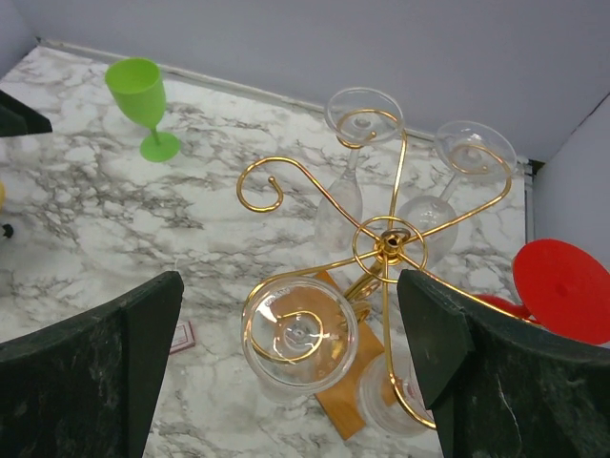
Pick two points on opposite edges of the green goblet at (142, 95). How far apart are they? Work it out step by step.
Actual size ≈ 18.1 cm
Endpoints: (125, 60), (173, 156)
Size in pixels = sqrt((173 - 125)^2 + (156 - 60)^2) = 107 px
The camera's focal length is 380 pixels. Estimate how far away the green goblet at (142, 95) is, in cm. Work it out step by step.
Depth = focal length * actual size / size in pixels = 380 * 18.1 / 107 = 64.3 cm
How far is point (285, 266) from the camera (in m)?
0.62
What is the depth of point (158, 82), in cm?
58.5
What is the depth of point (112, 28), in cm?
79.7
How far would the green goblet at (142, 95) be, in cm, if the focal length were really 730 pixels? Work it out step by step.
Depth = focal length * actual size / size in pixels = 730 * 18.1 / 107 = 123.5 cm
